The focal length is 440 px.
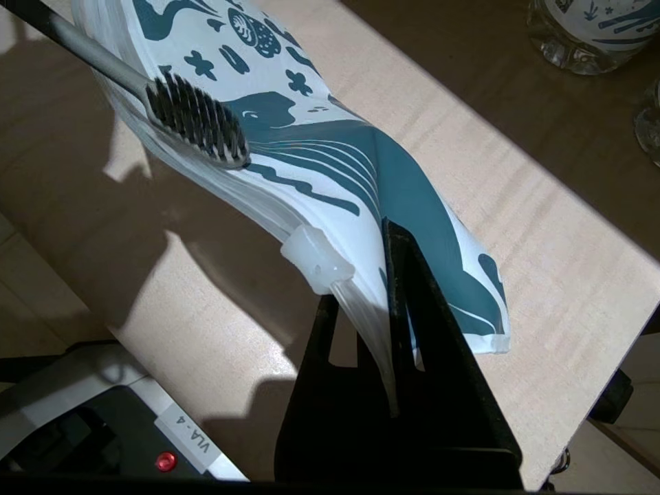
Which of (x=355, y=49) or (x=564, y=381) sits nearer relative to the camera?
(x=564, y=381)

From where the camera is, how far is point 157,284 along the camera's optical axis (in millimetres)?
200

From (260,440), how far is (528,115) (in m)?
0.220

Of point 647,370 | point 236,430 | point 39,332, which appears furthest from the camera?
point 39,332

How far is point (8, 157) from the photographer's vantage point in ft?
0.698

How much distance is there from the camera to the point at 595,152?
0.245 metres

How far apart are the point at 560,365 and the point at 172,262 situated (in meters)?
0.186

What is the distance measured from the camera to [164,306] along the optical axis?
0.648 feet

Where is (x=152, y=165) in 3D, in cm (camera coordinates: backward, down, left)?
(-21.7, -4.0, 8.7)

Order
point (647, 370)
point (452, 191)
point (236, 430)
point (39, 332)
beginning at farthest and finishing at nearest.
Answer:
point (39, 332)
point (647, 370)
point (452, 191)
point (236, 430)

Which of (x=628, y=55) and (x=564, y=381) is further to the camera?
(x=628, y=55)

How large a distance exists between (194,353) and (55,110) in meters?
0.142

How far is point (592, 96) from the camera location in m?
0.257

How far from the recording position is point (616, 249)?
0.226 m

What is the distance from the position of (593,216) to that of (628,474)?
0.973 metres

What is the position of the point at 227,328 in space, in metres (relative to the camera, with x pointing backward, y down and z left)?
(-0.196, 0.036, 0.046)

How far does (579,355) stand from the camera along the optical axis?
0.675 feet

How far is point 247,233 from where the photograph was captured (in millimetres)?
210

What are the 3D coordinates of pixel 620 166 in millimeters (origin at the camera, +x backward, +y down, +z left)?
(-243, -46, -163)

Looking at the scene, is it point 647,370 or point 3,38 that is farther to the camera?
point 647,370

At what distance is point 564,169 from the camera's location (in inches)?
9.41

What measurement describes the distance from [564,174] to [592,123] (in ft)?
0.136

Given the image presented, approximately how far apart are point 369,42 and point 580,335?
193mm
